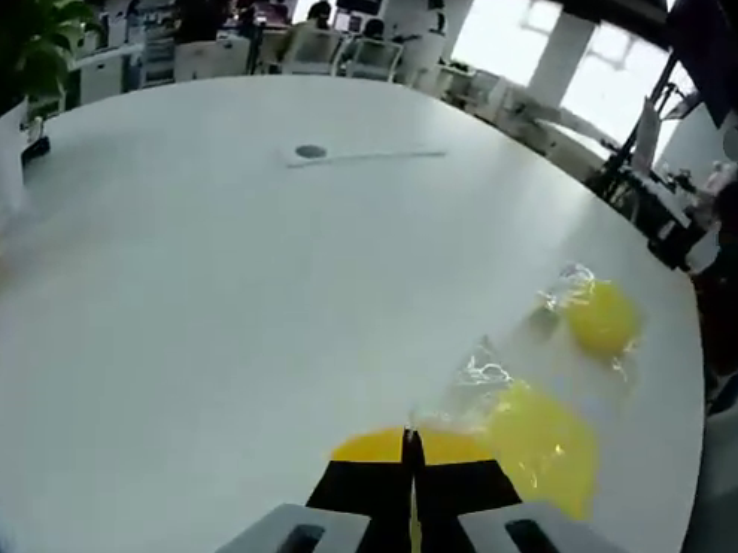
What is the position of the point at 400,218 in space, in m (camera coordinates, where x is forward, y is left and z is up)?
(0.318, -0.031, 0.059)

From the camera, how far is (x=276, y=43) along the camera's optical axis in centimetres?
215.9

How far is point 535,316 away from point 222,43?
2.94 m

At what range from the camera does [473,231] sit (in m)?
0.34

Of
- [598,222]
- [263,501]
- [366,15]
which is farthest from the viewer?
[366,15]

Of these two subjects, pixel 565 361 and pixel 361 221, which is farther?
pixel 361 221

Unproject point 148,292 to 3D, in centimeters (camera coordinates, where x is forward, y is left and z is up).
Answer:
(18.5, 15.9, -1.1)

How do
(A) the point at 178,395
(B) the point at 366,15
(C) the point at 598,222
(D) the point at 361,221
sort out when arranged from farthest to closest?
1. (B) the point at 366,15
2. (C) the point at 598,222
3. (D) the point at 361,221
4. (A) the point at 178,395

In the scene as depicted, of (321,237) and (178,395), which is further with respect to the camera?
(321,237)

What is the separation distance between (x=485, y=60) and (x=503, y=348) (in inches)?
226.55

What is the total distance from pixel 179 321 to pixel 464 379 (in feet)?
0.63

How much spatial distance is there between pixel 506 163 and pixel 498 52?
5.22 m

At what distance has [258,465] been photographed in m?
0.13

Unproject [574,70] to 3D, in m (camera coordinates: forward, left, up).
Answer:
(3.256, -2.962, 3.183)

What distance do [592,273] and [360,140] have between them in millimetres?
392

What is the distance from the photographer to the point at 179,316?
18.0cm

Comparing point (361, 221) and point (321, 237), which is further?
point (361, 221)

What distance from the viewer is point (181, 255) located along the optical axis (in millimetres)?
217

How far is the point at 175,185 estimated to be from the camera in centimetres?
28.1

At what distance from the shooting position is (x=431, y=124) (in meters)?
0.66

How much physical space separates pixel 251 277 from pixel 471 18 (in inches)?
245.50

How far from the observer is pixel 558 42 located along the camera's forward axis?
322.8cm

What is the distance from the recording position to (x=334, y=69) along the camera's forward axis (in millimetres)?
2290
